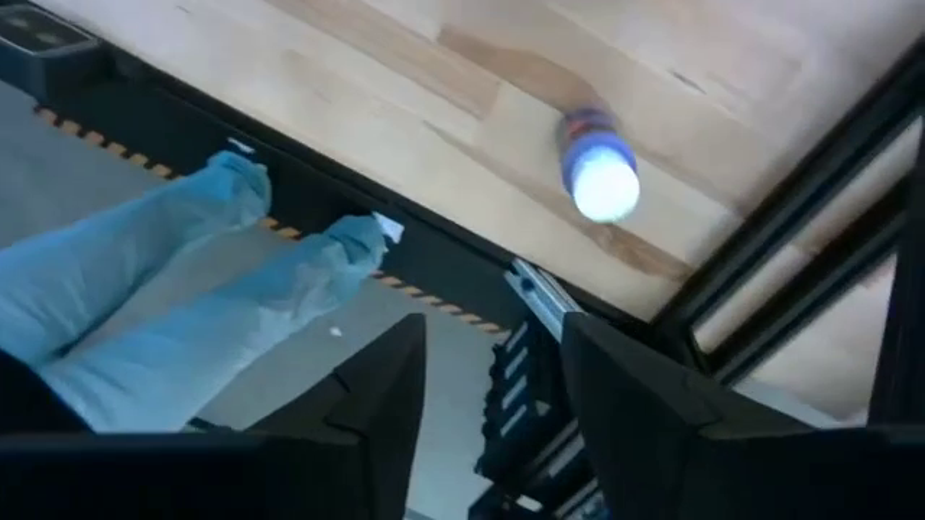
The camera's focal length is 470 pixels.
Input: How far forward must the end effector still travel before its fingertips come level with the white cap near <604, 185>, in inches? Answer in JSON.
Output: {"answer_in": 3.6}
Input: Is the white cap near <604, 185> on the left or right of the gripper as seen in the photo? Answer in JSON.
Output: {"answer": "right"}
